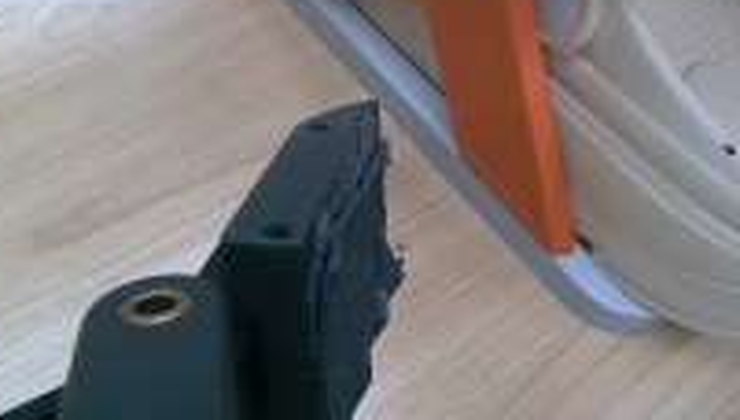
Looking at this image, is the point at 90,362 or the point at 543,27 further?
the point at 543,27

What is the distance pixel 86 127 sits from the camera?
219 mm

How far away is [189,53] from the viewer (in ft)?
0.767

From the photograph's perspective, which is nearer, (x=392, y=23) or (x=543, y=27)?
(x=543, y=27)

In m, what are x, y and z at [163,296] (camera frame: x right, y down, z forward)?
(-0.019, 0.008, 0.078)

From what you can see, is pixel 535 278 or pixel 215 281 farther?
pixel 535 278

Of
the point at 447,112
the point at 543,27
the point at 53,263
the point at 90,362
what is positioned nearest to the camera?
the point at 90,362

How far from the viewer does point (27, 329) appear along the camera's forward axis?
19.2 centimetres

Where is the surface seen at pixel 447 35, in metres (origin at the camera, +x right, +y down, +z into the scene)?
(0.019, -0.042, 0.189)

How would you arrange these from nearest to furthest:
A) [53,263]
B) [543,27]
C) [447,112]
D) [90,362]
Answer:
[90,362] → [543,27] → [53,263] → [447,112]

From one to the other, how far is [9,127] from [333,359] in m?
0.162

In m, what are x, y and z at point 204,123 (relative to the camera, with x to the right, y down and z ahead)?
(-0.044, -0.024, 0.223)

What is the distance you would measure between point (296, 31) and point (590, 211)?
4.16 inches

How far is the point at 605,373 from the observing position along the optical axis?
0.663 ft

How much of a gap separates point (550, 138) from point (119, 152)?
110 mm

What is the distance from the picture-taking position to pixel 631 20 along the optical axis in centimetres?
16.6

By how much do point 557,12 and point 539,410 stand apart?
0.315 ft

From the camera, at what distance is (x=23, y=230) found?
0.668 ft

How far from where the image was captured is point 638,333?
0.680 ft

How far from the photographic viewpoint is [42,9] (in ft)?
0.770

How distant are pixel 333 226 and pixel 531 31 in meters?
0.103

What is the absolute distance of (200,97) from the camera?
0.227 metres

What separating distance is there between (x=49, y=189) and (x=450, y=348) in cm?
10.6
